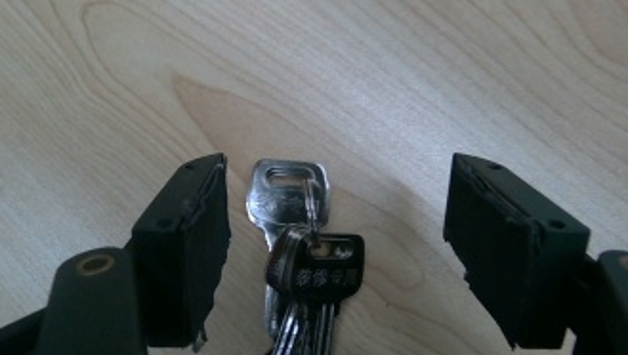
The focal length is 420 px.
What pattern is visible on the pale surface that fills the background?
The pale surface has a wood-grain pattern of curving lines.
camera to the pale wood-grain table seen at (491,46) distance pls
(in cm)
13.5
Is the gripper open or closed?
The gripper is open.
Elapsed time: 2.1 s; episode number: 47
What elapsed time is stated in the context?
2.1 s
Report the depth value at the spot at (256,42). (in cm)
13.6
What's the z-distance of the spot at (418,44) from the camera? (in cm)
13.5
In this picture, how far from the camera is the spot at (531,174)? (in cm)
13.1
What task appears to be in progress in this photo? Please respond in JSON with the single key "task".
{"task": "picking up a bunch of keys"}
